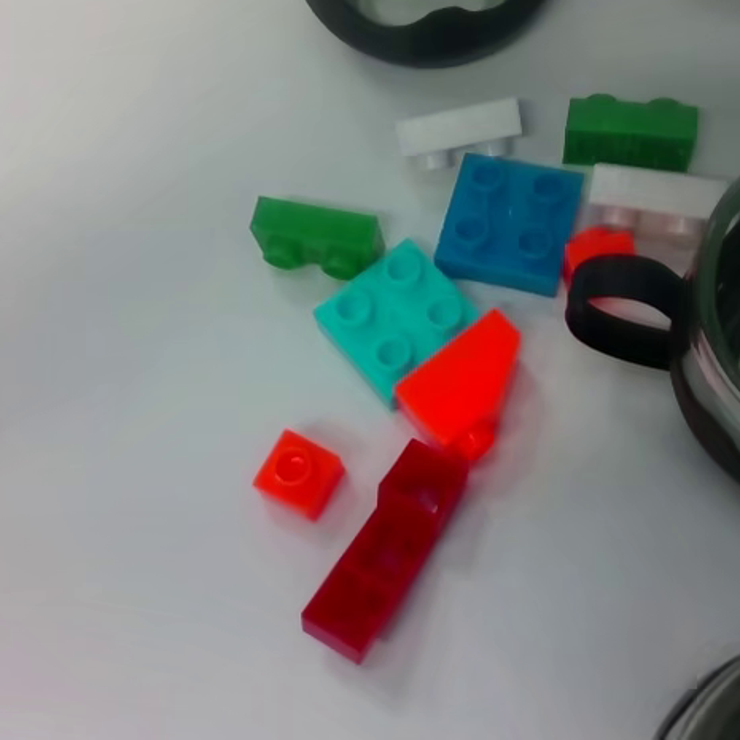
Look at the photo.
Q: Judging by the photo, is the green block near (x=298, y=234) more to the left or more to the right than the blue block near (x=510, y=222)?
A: left
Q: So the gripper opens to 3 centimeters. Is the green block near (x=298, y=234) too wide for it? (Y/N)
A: N
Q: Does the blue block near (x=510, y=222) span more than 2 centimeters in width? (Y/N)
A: Y
